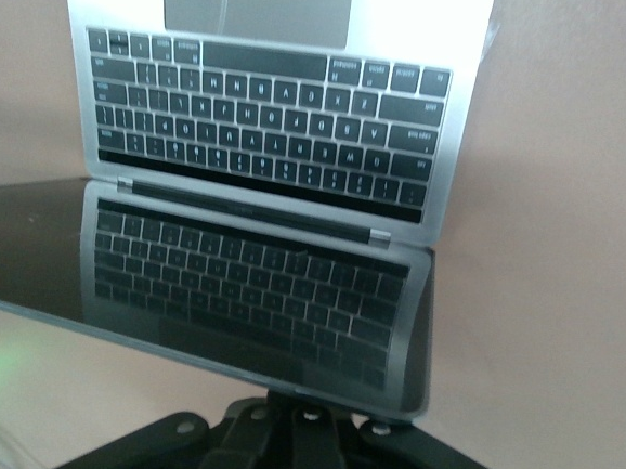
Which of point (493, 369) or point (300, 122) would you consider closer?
point (300, 122)

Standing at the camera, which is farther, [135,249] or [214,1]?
[214,1]

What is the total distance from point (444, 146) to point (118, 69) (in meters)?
0.252

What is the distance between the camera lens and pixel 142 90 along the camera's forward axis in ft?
1.065

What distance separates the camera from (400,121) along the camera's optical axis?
274 mm

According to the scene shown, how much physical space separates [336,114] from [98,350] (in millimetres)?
364

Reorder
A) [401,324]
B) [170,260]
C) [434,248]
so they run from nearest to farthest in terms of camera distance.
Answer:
[401,324], [170,260], [434,248]

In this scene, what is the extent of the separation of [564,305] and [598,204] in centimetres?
7.6

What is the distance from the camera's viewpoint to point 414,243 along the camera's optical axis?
0.980ft

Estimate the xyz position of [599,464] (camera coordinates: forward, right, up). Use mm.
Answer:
(326, 229, -184)

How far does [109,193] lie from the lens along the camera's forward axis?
35.1 cm

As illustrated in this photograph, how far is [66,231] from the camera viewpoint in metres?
0.257

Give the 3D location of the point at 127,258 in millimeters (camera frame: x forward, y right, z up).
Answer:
(228, -100, -13)

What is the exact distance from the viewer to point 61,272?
0.657ft

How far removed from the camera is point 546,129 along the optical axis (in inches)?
10.13

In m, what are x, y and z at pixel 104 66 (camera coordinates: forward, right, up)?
(0.329, -0.163, 0.131)

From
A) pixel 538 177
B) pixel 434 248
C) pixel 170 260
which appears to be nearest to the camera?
pixel 170 260

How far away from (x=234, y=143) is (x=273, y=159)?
0.107 ft

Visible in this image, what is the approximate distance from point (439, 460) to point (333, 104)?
9.22 inches

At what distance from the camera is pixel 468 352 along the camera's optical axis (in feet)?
1.070

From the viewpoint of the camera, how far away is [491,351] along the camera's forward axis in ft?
1.051

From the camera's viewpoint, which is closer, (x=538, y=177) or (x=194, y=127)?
(x=538, y=177)

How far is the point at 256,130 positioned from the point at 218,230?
0.078m
